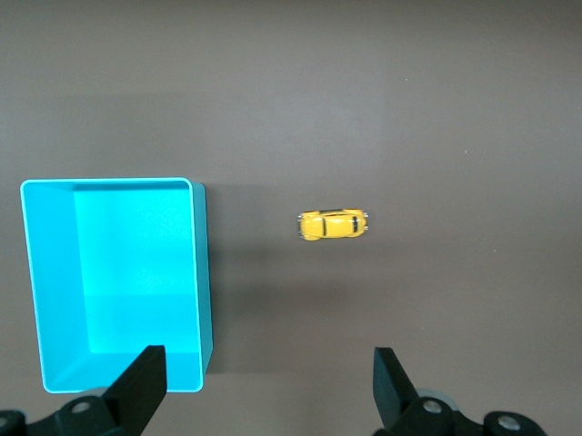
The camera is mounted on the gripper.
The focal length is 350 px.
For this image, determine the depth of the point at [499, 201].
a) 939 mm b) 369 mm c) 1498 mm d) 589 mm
d
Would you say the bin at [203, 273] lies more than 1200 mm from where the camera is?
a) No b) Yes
a
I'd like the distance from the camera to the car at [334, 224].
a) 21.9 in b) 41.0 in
a
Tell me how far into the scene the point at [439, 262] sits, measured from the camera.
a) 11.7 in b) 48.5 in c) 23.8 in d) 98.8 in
c
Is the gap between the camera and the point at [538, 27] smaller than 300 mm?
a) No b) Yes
a
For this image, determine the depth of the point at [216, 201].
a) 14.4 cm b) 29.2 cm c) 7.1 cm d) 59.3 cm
d
